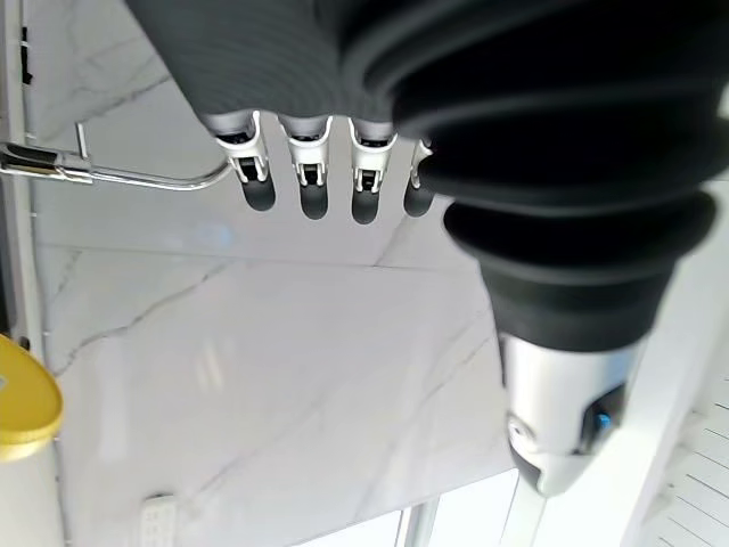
In the actual world, the surface at (29, 523) is how far from the surface at (131, 446)? Answer: Close to 0.227 m.
Depth to the surface at (17, 349), please. Answer: I'd say 0.418 m.
How far back from the lens is the surface at (369, 366)? Answer: I'd estimate 0.999 m.
Could you work out the distance between the surface at (17, 349) and the surface at (378, 347)? Answer: Somewhere around 0.736 m.
Looking at this photo, what's the depth of the surface at (435, 458)? Answer: Estimated at 1.271 m.
camera to the surface at (29, 523) longer than camera to the surface at (378, 347)? Answer: No
The surface at (435, 458) and the surface at (33, 55): distance? Answer: Looks like 1.428 m.
How far back from the lens is the surface at (131, 446)? Answer: 0.730 m, roughly.
